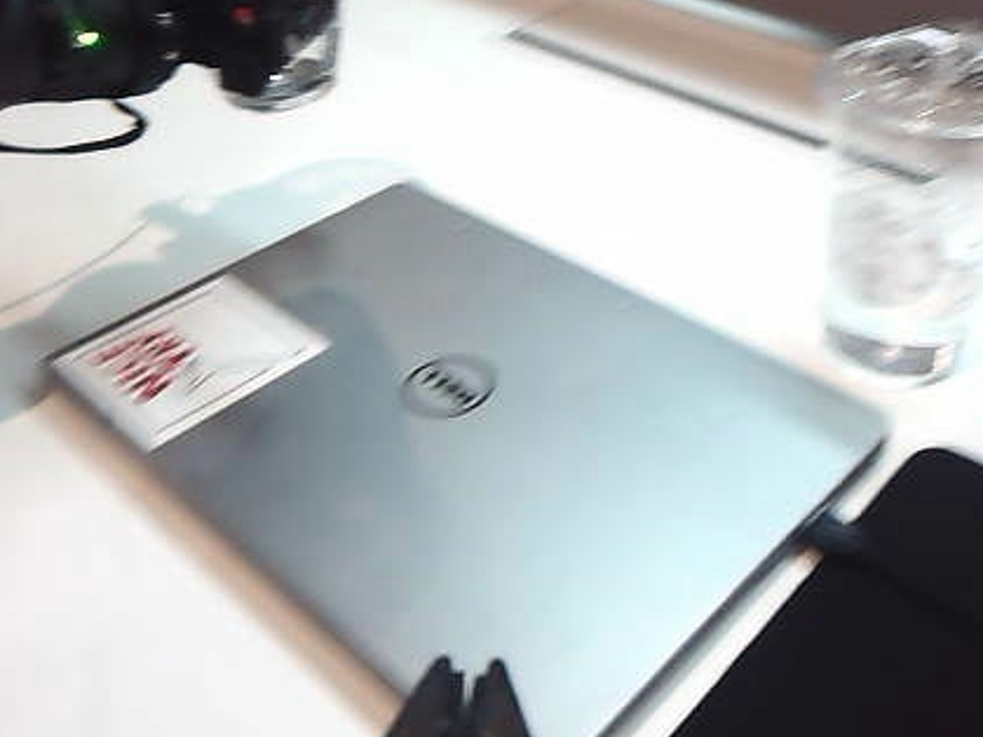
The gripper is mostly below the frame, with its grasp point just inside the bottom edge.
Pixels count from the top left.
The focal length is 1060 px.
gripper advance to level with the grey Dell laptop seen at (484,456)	28.1 centimetres.
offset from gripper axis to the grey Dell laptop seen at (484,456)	3.5 centimetres to the left and 21.1 centimetres down.
